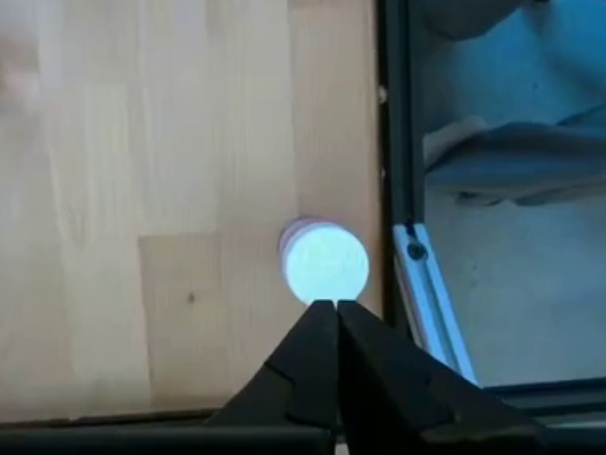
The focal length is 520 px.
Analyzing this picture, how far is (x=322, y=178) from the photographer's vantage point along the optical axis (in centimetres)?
31.6

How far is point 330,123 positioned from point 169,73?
0.10 metres

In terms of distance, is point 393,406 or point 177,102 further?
point 177,102

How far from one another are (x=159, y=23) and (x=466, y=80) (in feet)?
2.82

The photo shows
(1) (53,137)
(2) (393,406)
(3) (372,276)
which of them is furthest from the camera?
(3) (372,276)

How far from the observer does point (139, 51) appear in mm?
293

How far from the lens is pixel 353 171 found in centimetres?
31.9

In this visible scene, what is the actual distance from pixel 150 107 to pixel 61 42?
6.0 cm

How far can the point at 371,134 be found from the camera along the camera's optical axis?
0.32 m

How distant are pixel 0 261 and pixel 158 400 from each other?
12.5 cm

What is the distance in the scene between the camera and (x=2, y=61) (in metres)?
0.28

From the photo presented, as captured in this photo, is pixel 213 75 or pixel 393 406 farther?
pixel 213 75

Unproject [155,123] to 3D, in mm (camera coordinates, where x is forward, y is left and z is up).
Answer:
(298, 86, 61)

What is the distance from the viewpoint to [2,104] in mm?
284

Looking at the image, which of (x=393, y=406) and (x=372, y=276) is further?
(x=372, y=276)

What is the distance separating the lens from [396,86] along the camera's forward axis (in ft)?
1.03

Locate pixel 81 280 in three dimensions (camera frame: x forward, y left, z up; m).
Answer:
(0.301, 0.132, -0.032)

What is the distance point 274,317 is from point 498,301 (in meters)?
0.97

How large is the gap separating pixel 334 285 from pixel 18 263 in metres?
0.19

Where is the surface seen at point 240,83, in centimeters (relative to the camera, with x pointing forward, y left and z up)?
(30.3, 3.7, 8.4)

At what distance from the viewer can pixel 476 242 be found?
114.9cm

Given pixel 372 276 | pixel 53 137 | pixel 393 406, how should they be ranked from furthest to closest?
1. pixel 372 276
2. pixel 53 137
3. pixel 393 406

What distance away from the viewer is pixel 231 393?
1.054 ft
